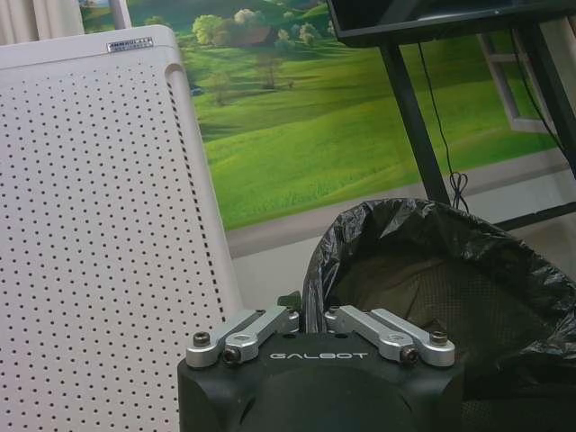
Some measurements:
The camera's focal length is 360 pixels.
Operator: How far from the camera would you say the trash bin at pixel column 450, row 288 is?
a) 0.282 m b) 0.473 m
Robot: a)
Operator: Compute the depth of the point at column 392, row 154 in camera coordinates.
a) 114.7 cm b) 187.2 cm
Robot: a)
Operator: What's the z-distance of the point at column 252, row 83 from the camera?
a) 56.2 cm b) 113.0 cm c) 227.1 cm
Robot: b)
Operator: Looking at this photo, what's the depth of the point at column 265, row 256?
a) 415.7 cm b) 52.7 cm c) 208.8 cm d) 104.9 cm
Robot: d)
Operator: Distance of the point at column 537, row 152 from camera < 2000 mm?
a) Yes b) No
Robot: a)
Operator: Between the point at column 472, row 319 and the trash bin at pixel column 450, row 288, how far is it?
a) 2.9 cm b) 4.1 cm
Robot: a)
